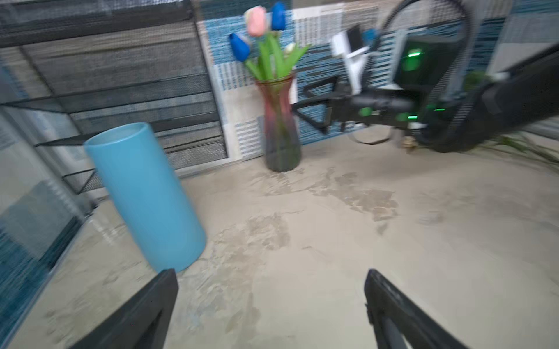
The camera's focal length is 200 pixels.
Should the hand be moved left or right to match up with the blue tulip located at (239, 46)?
Left.
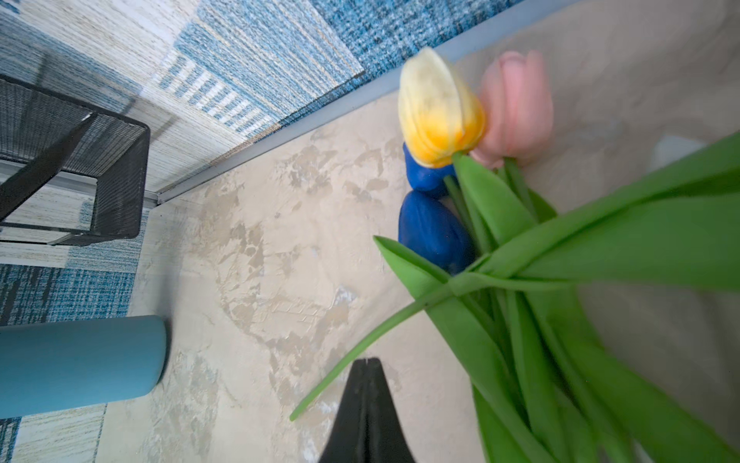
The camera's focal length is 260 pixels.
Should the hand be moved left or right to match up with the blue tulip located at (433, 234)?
Right.
